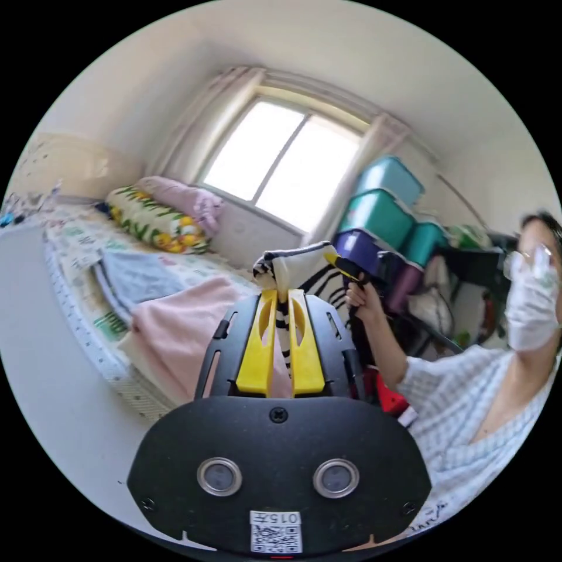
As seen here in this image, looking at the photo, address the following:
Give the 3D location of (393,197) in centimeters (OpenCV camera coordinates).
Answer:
(87.8, -73.2, 103.3)

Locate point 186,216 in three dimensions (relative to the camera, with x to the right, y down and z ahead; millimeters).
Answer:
(-905, -657, 1272)

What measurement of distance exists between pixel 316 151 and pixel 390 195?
4.653 feet

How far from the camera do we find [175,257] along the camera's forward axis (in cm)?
123.4

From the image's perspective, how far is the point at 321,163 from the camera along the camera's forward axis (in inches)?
71.08

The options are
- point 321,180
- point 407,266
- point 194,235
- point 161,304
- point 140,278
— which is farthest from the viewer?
point 321,180

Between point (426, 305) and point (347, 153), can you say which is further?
point (347, 153)

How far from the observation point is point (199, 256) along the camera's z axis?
1.586m

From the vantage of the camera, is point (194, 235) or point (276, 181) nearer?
point (194, 235)

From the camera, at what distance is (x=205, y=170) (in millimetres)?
1841

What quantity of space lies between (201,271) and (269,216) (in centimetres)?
105.6

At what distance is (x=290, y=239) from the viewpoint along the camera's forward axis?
1.881 metres

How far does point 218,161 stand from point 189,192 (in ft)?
3.732

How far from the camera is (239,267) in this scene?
1.910m

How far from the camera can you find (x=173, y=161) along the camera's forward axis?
4.992 ft

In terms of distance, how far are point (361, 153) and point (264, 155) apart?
1286 mm

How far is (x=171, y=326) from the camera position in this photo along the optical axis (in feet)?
1.120

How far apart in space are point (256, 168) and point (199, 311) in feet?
7.402

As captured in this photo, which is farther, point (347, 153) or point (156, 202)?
point (347, 153)

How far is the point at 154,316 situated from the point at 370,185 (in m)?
1.750

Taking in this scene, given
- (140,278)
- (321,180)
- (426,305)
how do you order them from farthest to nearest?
(321,180), (426,305), (140,278)

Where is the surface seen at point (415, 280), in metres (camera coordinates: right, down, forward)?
(1.032, -0.064, 1.042)

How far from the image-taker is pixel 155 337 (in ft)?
1.009
